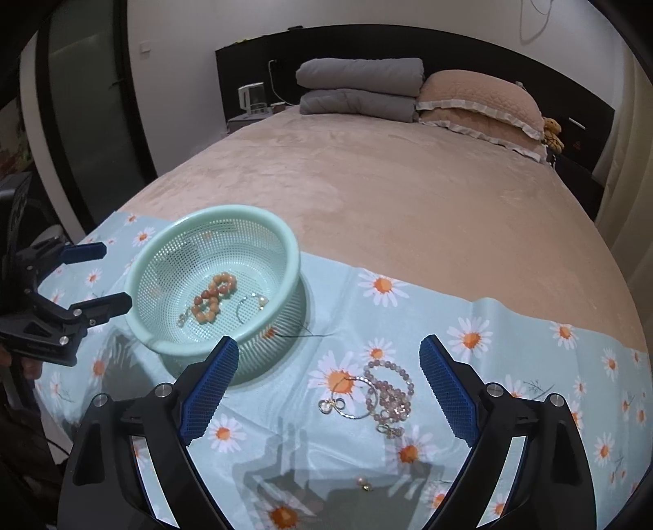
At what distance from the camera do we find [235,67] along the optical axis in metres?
1.438

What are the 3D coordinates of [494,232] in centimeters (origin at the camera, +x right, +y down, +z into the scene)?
(31.5, -7.2, 38.8)

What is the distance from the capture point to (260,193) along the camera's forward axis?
49.6 centimetres

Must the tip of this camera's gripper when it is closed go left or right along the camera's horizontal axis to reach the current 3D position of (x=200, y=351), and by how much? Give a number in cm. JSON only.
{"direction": "left", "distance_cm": 10.2}

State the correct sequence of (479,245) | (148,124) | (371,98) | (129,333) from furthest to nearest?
(148,124)
(371,98)
(479,245)
(129,333)

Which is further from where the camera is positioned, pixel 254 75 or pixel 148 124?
pixel 254 75

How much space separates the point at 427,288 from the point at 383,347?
10.3 centimetres

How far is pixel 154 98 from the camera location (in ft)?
3.744

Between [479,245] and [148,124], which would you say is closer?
[479,245]

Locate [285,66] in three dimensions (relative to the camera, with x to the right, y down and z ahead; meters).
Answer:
(-0.286, -1.441, 1.310)

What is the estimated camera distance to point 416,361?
0.245 meters

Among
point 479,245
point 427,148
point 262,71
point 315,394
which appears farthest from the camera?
point 262,71

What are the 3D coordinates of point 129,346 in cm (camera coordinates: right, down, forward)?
(-26.6, 10.2, 25.1)

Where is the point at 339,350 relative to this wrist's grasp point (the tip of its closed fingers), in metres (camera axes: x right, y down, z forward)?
(0.014, 0.049, 0.131)

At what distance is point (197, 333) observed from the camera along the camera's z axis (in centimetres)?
26.7

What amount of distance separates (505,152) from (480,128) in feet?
0.660

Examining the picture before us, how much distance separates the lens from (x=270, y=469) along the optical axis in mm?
173

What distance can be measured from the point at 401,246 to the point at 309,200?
0.651 feet

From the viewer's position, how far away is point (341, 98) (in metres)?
1.021

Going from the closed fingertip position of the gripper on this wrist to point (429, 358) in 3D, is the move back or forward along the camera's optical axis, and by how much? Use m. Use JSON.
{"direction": "back", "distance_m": 0.028}

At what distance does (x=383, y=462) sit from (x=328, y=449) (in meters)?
0.054

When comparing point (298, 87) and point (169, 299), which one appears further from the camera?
point (298, 87)

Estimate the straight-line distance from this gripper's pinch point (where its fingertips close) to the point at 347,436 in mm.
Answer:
137

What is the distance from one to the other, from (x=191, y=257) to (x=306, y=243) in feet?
0.563

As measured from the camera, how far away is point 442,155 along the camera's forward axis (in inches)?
26.17

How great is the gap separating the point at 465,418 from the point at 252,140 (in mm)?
972

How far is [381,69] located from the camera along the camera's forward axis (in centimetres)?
86.7
